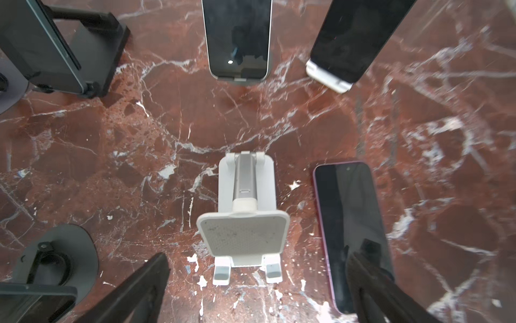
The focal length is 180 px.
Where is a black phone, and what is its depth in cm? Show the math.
Location: (237, 20)
Edge pixels: (206, 40), (269, 40)
Apparent size = 269 - 206 = 63 px
True size: about 7.0 cm
Distance from the camera = focal length * true size / apparent size = 180 * 7.0 / 63 = 20.0 cm
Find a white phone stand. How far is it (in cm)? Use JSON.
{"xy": [242, 232], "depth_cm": 13.5}
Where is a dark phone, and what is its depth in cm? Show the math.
Location: (350, 217)
Edge pixels: (323, 241), (383, 230)
Apparent size = sqrt((383 - 323)^2 + (241 - 230)^2) = 61 px
True size: about 7.1 cm
Distance from the camera = focal length * true size / apparent size = 180 * 7.1 / 61 = 21.0 cm
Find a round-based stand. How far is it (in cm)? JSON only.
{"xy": [68, 238], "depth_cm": 20.2}
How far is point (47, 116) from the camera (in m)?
0.24
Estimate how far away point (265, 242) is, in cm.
14.9
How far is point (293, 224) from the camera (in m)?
0.21
